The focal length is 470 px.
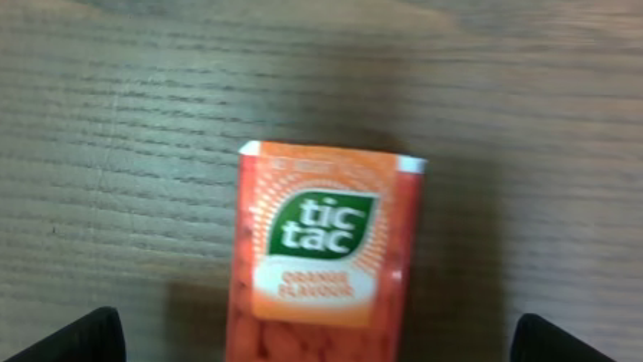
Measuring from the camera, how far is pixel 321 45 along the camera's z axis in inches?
4.34

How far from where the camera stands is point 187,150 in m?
0.111

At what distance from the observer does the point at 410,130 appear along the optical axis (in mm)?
112

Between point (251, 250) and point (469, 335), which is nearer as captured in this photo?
point (251, 250)

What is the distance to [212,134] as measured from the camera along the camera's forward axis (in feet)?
0.365

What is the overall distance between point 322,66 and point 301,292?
52 mm

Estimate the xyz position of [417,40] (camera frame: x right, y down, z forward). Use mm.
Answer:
(23, -33, 110)

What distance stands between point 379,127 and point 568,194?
0.048 meters

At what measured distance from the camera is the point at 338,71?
0.363 ft

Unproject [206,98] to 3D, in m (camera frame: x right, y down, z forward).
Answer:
(-0.028, -0.020, 0.111)

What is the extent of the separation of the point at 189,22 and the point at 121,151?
0.115ft

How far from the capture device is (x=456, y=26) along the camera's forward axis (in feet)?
0.362

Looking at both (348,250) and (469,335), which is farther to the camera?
(469,335)

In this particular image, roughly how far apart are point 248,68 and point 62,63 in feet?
0.148

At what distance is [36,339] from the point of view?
114 mm

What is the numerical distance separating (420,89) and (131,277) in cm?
8.4

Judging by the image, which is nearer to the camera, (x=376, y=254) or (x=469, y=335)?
(x=376, y=254)

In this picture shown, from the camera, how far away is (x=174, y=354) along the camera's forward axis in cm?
11.4

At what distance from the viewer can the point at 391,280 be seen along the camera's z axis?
9.5 centimetres

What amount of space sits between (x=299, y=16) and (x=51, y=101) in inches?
2.51

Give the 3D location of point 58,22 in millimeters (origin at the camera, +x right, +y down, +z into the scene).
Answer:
(-64, -38, 109)
